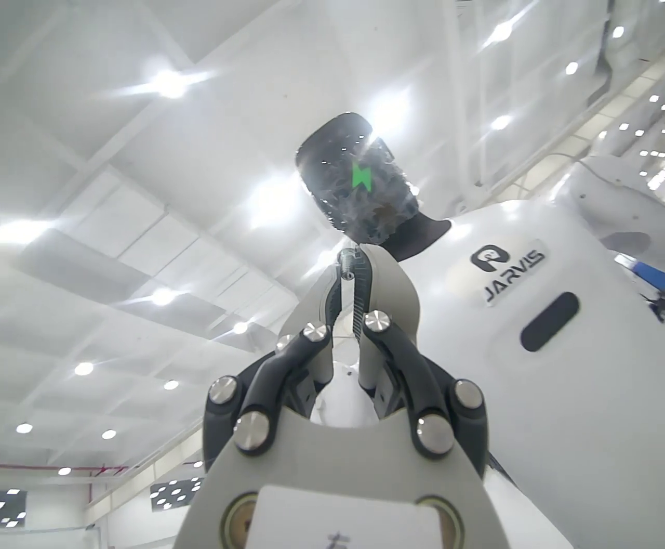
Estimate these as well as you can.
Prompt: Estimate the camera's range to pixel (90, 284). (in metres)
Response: Roughly 4.09 meters

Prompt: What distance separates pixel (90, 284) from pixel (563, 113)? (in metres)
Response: Roughly 9.44 meters

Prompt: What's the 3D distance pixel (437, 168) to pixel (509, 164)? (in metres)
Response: Roughly 1.83 meters

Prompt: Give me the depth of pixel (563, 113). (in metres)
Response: Roughly 4.69 meters

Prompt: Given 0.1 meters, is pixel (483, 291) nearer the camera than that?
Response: No

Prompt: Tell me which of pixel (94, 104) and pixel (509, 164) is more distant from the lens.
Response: Pixel (509, 164)

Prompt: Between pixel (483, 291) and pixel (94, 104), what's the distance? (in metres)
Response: Roughly 4.82 meters

